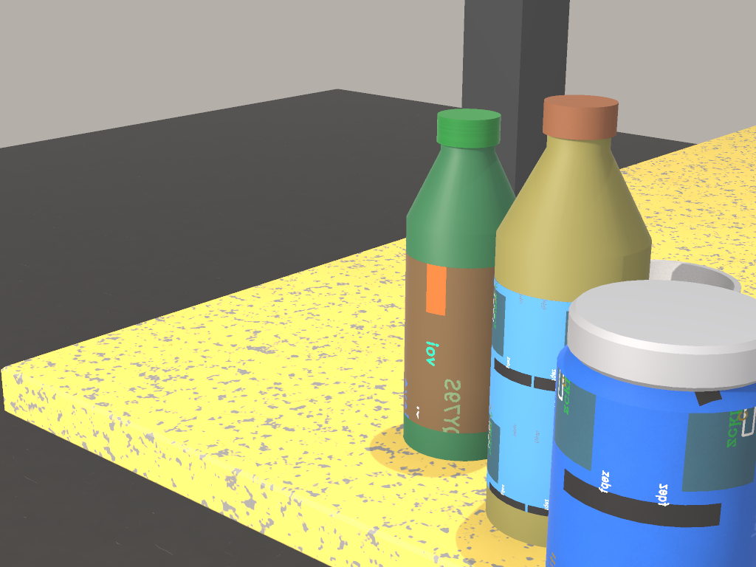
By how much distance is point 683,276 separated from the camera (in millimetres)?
614

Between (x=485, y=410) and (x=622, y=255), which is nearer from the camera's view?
(x=622, y=255)

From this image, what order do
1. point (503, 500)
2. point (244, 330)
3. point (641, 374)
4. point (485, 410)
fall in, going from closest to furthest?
point (641, 374) → point (503, 500) → point (485, 410) → point (244, 330)

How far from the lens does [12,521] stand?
7.467 ft

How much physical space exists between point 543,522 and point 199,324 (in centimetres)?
33.1

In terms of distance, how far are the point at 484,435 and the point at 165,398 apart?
184 mm

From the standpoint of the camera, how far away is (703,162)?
1259mm

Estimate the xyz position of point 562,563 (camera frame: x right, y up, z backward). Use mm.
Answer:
(63, -95, -425)

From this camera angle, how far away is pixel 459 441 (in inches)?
24.11

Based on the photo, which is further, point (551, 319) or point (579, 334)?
point (551, 319)

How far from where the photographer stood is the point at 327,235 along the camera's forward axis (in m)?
4.09

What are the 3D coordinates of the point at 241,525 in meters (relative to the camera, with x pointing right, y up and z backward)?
(-0.247, -0.438, -2.269)

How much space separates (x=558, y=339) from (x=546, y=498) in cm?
7.2

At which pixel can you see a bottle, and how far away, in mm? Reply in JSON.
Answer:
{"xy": [453, 289], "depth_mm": 589}

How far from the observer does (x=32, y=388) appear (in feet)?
2.33

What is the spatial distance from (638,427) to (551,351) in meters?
0.12

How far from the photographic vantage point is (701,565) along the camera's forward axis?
0.40 metres

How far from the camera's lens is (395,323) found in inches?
31.61
